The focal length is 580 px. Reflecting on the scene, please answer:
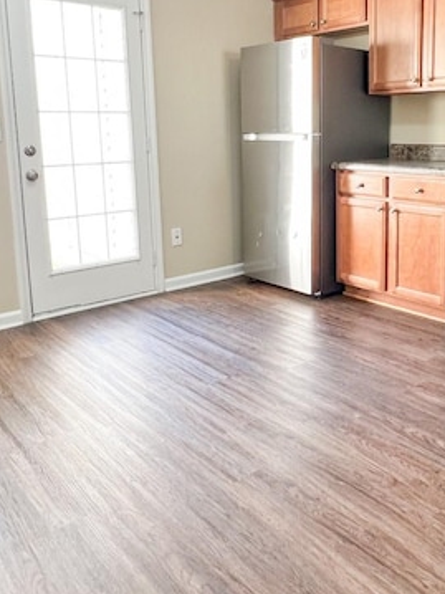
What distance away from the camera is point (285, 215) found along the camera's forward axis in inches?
157

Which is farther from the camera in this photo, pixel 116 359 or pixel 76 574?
pixel 116 359

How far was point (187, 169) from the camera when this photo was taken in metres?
4.20

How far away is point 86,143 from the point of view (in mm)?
3745

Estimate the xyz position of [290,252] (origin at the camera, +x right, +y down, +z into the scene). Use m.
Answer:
(0.49, -0.34, 4.03)

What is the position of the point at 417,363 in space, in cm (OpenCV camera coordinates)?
(98, 31, 282)

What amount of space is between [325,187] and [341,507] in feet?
7.73

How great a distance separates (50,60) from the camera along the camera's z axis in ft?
11.5

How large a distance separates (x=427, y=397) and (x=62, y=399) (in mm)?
1587

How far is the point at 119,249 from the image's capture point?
4.05 m

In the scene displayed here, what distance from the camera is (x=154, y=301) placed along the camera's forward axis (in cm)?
408

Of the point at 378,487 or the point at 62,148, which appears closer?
the point at 378,487

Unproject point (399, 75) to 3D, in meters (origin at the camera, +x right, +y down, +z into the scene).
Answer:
(1.15, -1.44, 3.46)

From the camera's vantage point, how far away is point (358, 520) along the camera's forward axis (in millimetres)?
1801

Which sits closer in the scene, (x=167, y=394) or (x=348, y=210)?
(x=167, y=394)

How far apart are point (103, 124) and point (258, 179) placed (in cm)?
112

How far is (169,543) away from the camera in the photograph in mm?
1814

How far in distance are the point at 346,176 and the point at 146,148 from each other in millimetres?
1371

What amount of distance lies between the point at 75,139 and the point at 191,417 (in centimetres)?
206

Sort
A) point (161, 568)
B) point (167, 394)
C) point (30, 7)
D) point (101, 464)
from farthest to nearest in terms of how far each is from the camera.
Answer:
1. point (30, 7)
2. point (167, 394)
3. point (101, 464)
4. point (161, 568)

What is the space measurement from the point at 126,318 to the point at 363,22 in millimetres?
2485

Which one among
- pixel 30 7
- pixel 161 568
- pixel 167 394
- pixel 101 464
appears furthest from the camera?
pixel 30 7

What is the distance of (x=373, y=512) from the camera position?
183cm
